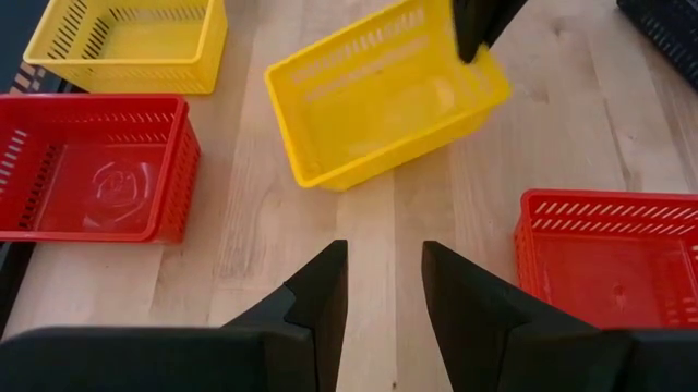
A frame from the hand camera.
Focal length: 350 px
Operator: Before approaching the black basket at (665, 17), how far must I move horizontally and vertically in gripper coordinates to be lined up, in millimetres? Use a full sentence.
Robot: Aligning the claw with the black basket at (665, 17) in gripper coordinates takes 263 millimetres right and 100 millimetres up.
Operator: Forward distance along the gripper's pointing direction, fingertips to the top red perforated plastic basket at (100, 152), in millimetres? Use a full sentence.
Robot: The approach depth from the fingertips to the top red perforated plastic basket at (100, 152) is about 206 millimetres.
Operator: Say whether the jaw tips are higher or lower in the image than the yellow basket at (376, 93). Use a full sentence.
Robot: The jaw tips are lower in the image.
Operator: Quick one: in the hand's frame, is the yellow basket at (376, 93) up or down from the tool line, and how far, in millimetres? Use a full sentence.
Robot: For the arm to point straight at the yellow basket at (376, 93), its up/down shift in the gripper's own frame is 38 millimetres up.
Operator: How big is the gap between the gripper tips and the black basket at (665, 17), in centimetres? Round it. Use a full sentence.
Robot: The black basket at (665, 17) is located 37 centimetres from the end effector's fingertips.
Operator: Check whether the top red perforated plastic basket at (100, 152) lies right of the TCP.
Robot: Nope.
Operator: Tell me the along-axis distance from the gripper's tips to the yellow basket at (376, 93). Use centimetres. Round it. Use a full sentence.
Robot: Only counting the approach direction, the yellow basket at (376, 93) is forward of the fingertip plane by 21 centimetres.
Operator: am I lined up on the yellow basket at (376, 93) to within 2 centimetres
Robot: Nope.
